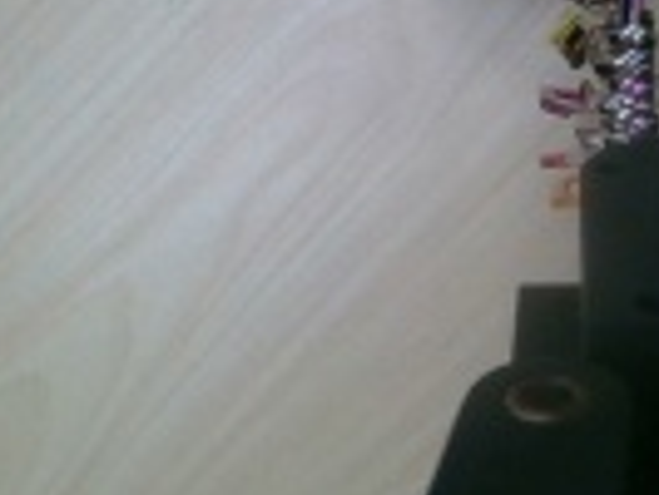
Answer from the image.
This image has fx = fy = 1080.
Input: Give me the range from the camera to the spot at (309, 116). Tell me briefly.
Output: From the viewpoint of this photo, the spot at (309, 116) is 33.9 cm away.
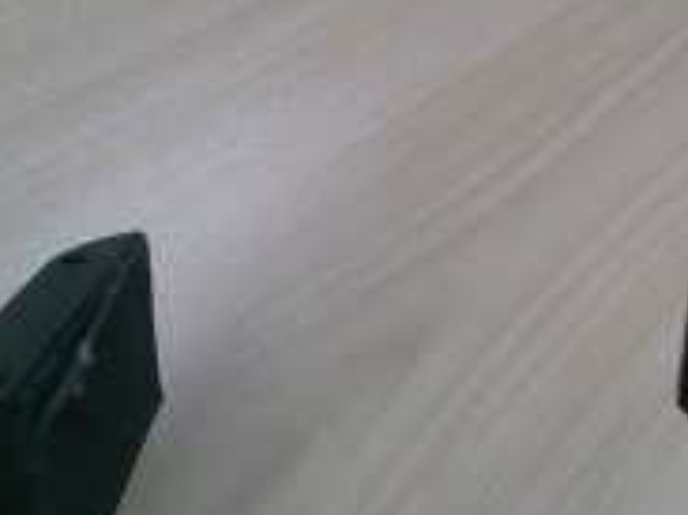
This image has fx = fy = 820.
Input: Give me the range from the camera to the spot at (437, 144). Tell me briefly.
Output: From the viewpoint of this photo, the spot at (437, 144) is 17.3 cm away.
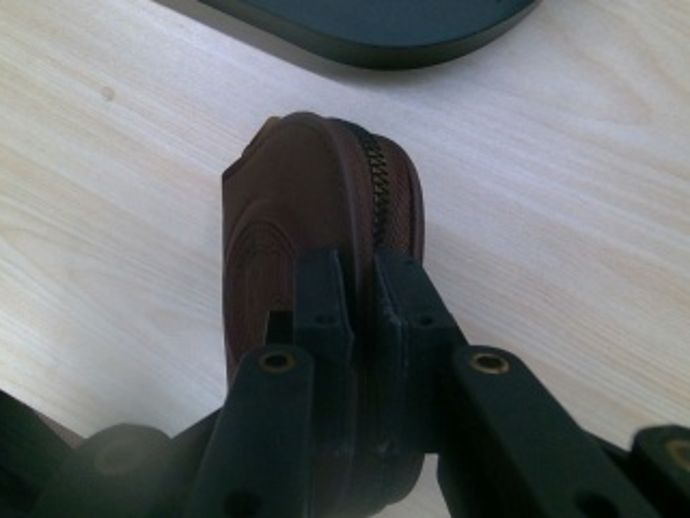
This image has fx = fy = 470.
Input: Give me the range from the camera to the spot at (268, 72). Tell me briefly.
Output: From the viewpoint of this photo, the spot at (268, 72) is 19.3 cm away.
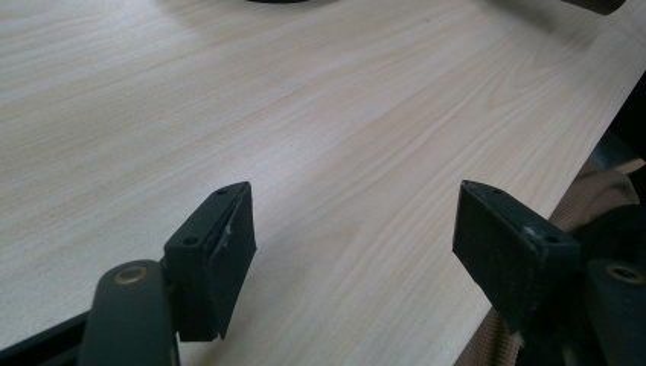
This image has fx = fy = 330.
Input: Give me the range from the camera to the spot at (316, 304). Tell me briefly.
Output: From the viewpoint of this photo, the spot at (316, 304) is 13.6 cm away.
